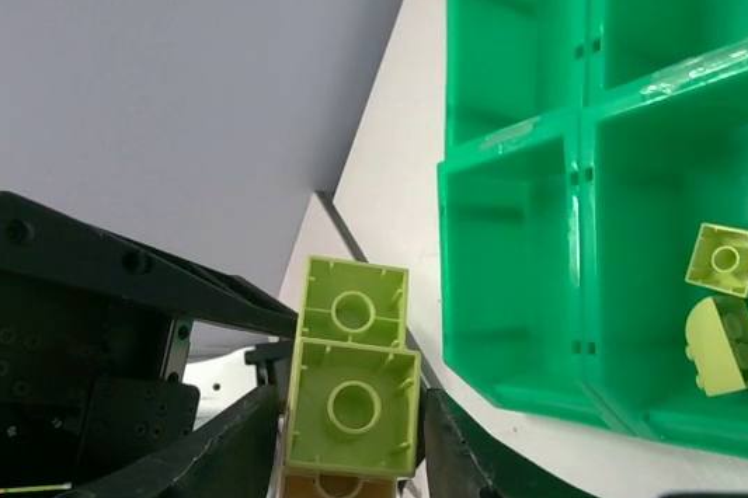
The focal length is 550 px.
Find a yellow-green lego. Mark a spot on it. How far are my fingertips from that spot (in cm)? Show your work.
Where the fingertips would meet: pixel (349, 396), depth: about 14.9 cm
Yellow-green lego: pixel (733, 260), depth: about 27.9 cm
Forward = object depth - fingertip depth = 27.9 - 14.9 = 13.0 cm
Right of the fingertips: about 19.2 cm
Down from the fingertips: about -5.3 cm
Straight-line distance = sqrt(forward^2 + right^2 + down^2) = sqrt(13.0^2 + 19.2^2 + (-5.3)^2) = 23.8 cm
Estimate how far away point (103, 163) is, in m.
0.624
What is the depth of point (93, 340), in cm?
19.2
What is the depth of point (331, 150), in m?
0.721
